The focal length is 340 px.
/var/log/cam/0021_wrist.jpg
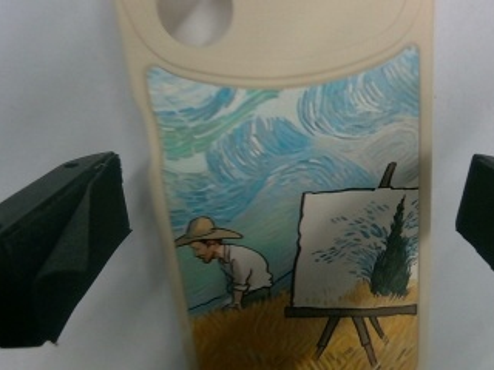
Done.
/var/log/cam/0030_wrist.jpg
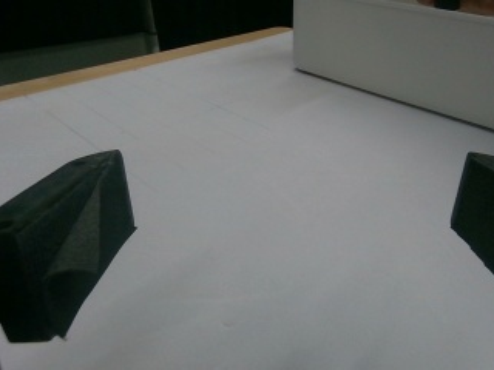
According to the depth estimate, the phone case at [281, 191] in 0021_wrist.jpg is 0.094 meters from the camera.
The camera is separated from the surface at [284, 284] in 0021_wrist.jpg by 0.099 meters.
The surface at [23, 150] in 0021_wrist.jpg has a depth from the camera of 0.104 meters.
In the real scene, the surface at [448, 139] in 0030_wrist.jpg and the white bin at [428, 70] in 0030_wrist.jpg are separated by 0.073 meters, point to point.
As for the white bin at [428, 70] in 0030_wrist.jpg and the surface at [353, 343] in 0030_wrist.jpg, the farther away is the white bin at [428, 70] in 0030_wrist.jpg.
